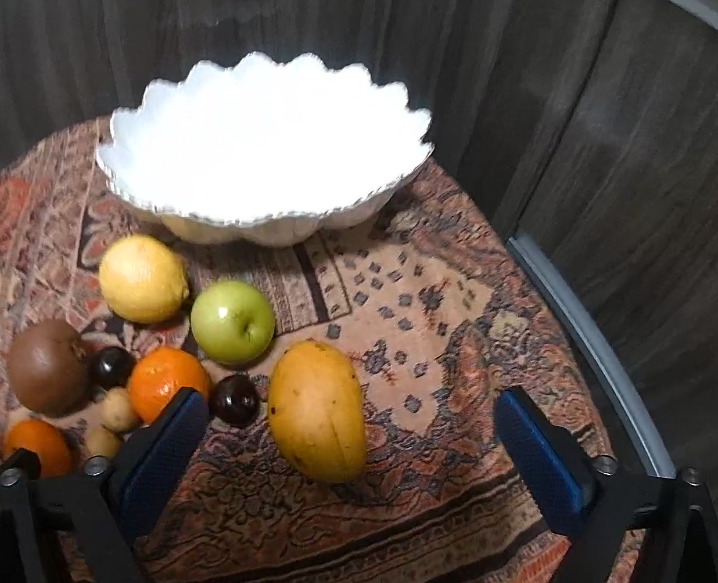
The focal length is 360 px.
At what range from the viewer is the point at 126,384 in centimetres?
17.9

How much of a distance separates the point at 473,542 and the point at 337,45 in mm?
650

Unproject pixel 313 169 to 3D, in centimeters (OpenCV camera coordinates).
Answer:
(-4.1, -11.2, 31.6)

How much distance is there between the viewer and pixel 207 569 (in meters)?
0.130

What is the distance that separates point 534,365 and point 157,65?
601mm

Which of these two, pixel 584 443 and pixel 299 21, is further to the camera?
pixel 299 21

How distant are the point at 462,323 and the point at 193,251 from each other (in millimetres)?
202

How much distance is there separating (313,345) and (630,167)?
297 mm

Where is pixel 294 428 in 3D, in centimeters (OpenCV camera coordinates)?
(-3.0, 6.5, 15.9)

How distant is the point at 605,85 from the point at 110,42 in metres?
0.611

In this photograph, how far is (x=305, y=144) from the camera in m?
0.338

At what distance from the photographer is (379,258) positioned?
26.8 centimetres

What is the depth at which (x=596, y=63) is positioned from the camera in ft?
0.716

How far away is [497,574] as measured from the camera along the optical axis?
12.5cm

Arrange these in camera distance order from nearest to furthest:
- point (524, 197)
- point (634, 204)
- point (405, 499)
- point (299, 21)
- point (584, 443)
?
point (405, 499) < point (584, 443) < point (634, 204) < point (524, 197) < point (299, 21)

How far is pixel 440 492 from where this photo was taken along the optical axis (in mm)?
172

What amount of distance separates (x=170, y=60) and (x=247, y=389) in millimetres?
506

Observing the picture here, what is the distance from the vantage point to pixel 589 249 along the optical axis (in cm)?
30.4

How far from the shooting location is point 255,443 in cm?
17.9

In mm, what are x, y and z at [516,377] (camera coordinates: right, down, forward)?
(107, 58, 220)

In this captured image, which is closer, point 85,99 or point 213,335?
point 213,335

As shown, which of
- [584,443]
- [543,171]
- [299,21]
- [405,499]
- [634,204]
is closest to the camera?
[405,499]
